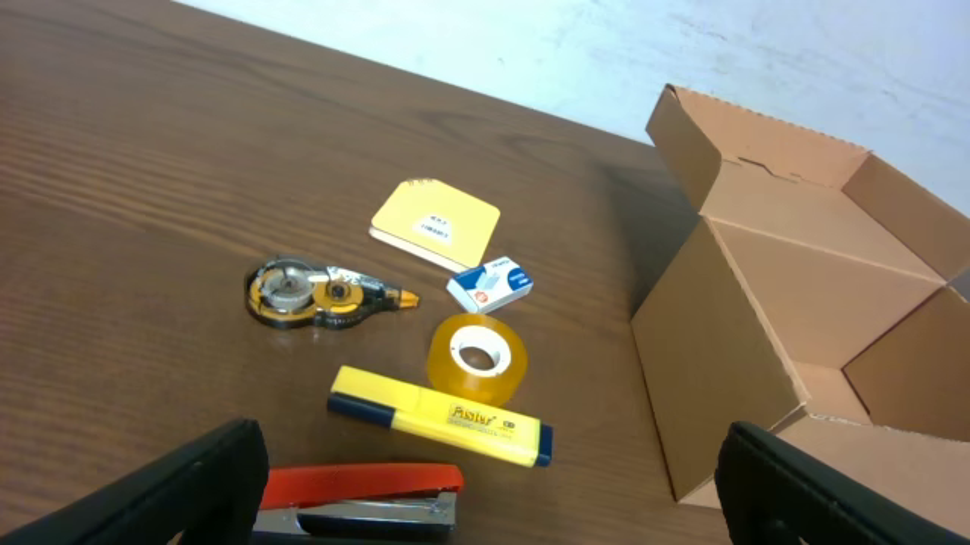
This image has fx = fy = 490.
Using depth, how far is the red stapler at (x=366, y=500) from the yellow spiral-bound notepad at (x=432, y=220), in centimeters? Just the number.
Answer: 20.6
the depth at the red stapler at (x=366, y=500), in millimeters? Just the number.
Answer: 206
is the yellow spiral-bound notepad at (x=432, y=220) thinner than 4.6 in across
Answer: Yes.
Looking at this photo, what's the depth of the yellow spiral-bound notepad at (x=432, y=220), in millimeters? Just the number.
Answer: 362
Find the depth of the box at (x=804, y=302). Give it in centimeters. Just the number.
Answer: 34.4
